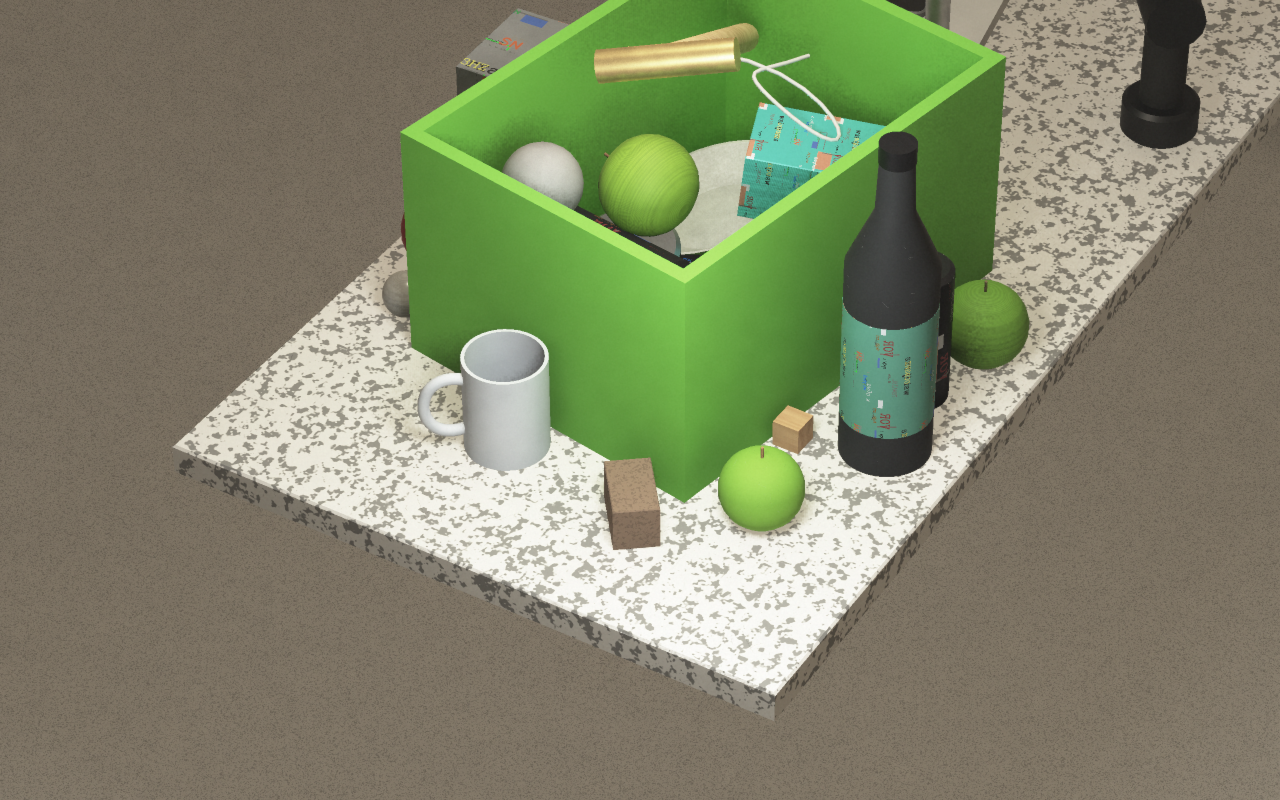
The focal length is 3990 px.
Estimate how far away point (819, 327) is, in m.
3.21
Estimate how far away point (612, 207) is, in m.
3.17
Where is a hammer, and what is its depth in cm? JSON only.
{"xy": [677, 56], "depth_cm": 306.6}
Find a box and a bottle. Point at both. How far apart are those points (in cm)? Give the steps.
Box: at (632, 503), depth ~ 310.5 cm
Bottle: at (890, 326), depth ~ 309.1 cm
Offset across the image ~ 24.2 cm
Depth offset = 310.5 - 309.1 = 1.4 cm
Straight-line distance = sqrt(offset across the image**2 + depth offset**2) = sqrt(24.2**2 + 1.4**2) = 24.2 cm
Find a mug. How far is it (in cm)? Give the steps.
Position in the image: (498, 400)
Edges: (481, 334), (485, 467)
Apparent size = sqrt((485 - 481)**2 + (467 - 334)**2) = 133 px
Physical size ~ 10.6 cm
Distance = focal length * physical size / apparent size = 3990 * 10.6 / 133 = 318.0 cm
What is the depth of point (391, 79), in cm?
498.2
